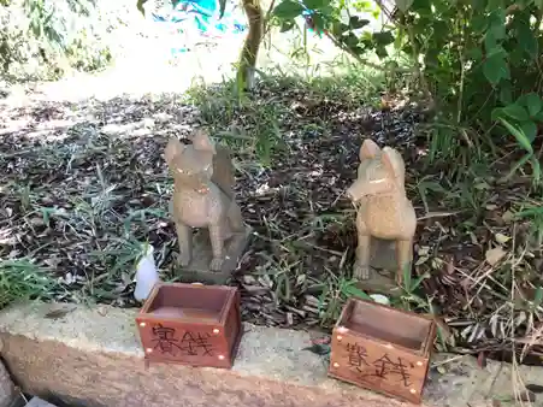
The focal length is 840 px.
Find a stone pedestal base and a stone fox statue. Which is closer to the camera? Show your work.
Stone pedestal base: at (207, 254), depth ≈ 175.4 cm
Stone fox statue: at (382, 206), depth ≈ 156.0 cm
Depths: 156.0 < 175.4
Closer to the camera: stone fox statue
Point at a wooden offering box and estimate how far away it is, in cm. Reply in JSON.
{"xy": [382, 349], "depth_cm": 141.4}
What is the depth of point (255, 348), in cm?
157.6
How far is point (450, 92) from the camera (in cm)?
210.0
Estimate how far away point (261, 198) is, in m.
2.028
